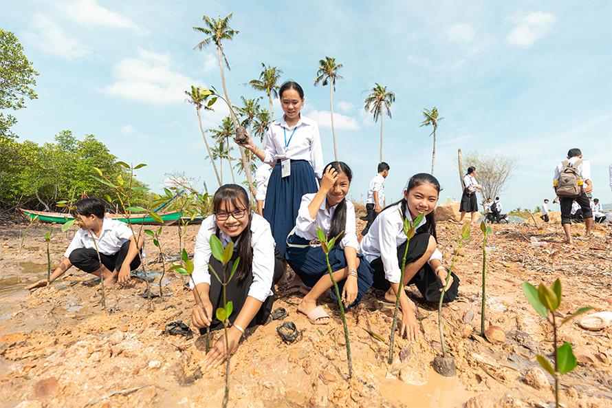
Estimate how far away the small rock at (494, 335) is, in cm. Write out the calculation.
Endpoints: (484, 335), (505, 335)
Actual size: about 14.1 cm
Size in pixels = 505 - 484 = 21 px
Focal length: about 300 px
Depth = focal length * actual size / size in pixels = 300 * 14.1 / 21 = 201.4 cm
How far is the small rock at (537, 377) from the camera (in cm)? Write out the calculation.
Endpoints: (524, 380), (549, 380)
Actual size: about 12.5 cm
Size in pixels = 549 - 524 = 25 px
Depth = focal length * actual size / size in pixels = 300 * 12.5 / 25 = 150.0 cm
